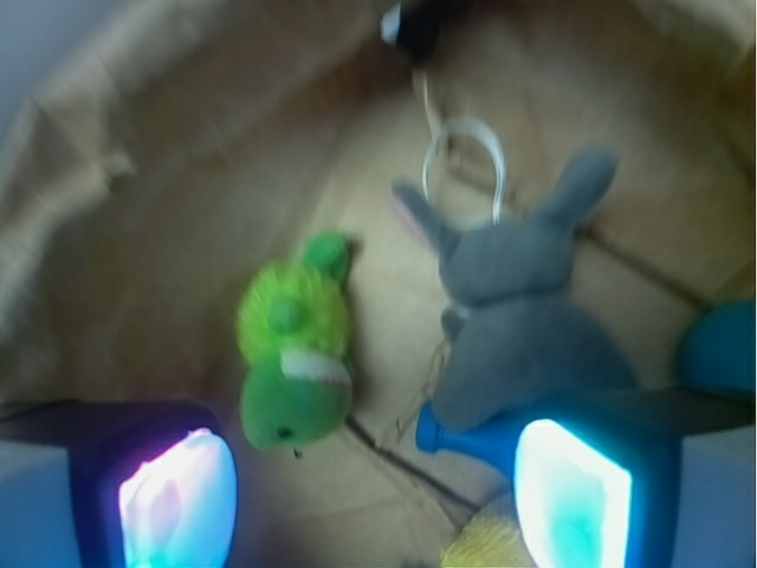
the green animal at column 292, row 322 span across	3.8 centimetres.
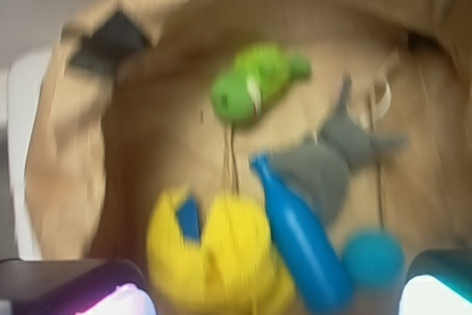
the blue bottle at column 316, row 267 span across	3.2 centimetres.
